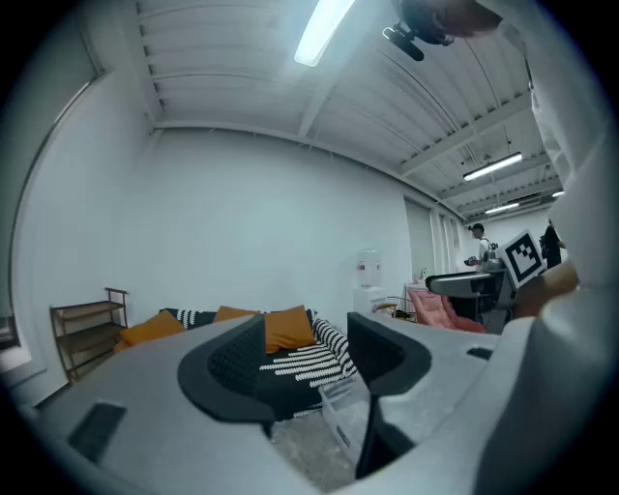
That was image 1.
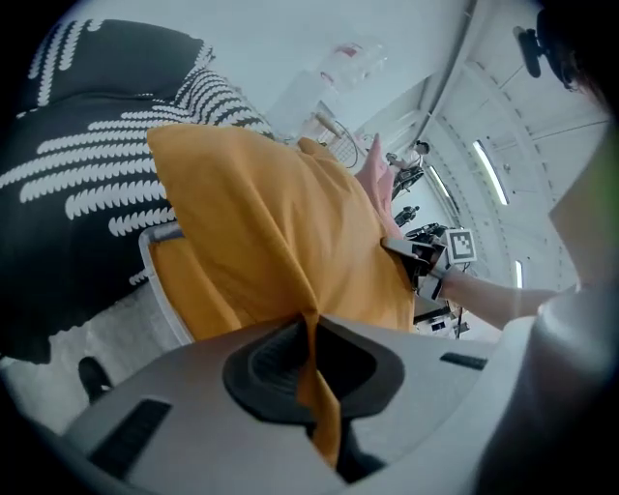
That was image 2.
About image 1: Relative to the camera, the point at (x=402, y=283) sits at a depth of 2.13 metres.
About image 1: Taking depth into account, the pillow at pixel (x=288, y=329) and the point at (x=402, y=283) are 1.98 metres apart.
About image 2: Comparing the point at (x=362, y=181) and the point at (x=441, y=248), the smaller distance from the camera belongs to the point at (x=441, y=248).
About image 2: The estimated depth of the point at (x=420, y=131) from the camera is 3.08 metres.
